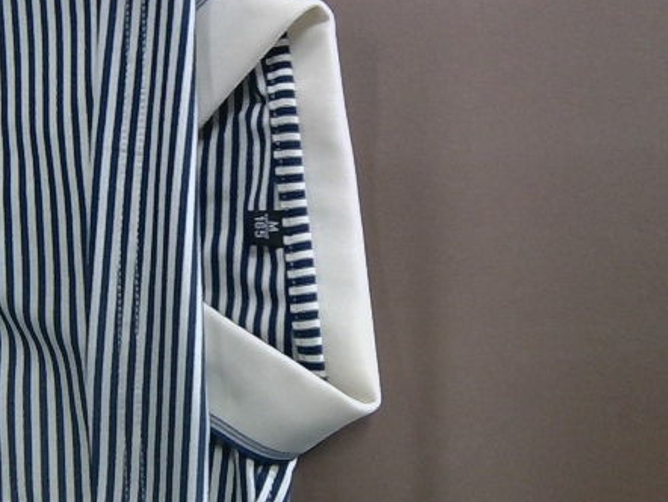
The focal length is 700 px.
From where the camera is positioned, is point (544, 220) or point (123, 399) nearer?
point (123, 399)

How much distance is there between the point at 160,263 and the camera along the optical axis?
10.21 inches

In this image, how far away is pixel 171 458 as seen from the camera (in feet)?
0.85

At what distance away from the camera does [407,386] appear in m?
0.28

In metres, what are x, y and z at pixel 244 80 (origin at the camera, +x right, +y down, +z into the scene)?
(-0.036, -0.068, 0.275)

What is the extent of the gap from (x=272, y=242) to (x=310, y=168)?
0.03 meters

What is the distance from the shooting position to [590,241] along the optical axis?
28.0cm

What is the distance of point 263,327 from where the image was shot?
27.1 cm

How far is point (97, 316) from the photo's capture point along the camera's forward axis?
0.26 meters

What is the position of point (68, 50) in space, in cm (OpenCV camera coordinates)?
(-10.7, -8.1, 27.5)

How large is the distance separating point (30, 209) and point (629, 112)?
0.24 meters

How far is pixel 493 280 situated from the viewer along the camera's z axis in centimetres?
27.9

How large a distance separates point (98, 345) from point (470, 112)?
0.17 meters

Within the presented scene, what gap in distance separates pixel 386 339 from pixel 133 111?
0.433 ft

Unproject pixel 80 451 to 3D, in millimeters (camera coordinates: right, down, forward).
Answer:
(-99, 78, 267)

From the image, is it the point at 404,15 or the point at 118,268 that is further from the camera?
the point at 404,15

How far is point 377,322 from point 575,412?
8.3 centimetres

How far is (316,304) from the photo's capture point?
0.874 ft

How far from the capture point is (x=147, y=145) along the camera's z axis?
10.29 inches

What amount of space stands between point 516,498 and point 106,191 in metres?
0.20
